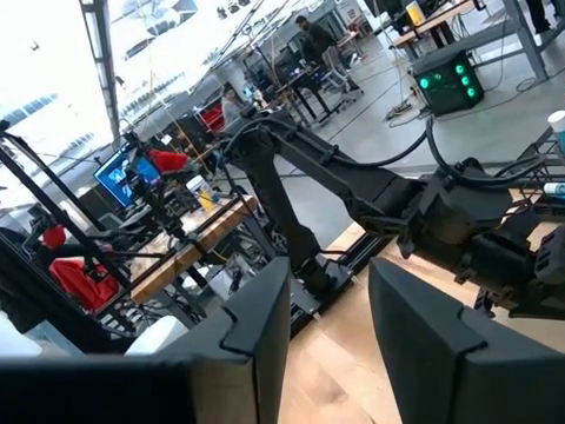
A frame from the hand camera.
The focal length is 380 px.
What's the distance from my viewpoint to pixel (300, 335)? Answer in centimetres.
74.9
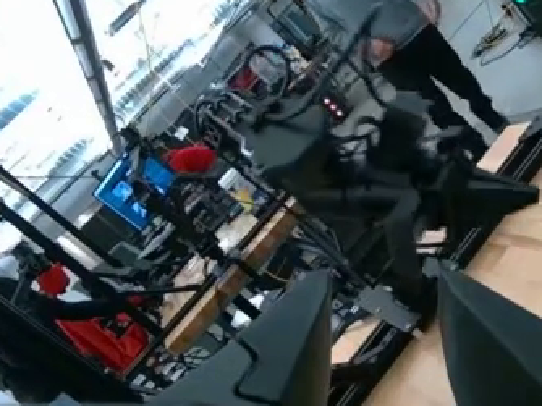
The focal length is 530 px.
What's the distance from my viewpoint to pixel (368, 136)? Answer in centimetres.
43.0
